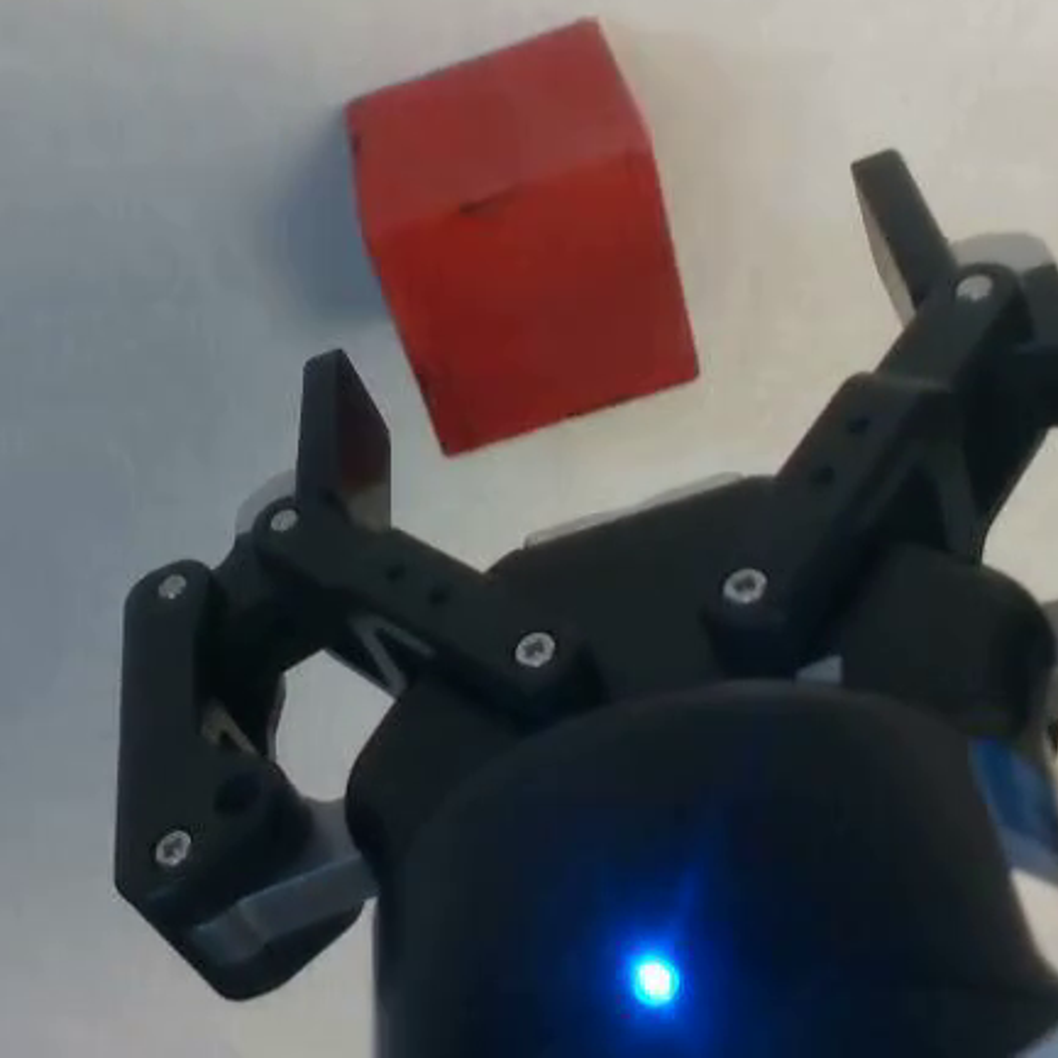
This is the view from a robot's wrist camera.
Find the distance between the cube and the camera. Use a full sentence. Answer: The cube is at a depth of 9.4 inches.
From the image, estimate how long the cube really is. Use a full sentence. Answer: The longest visible dimension of the cube is 2.6 inches.
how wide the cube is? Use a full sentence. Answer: The span of the cube from edge to edge is 1.8 inches.
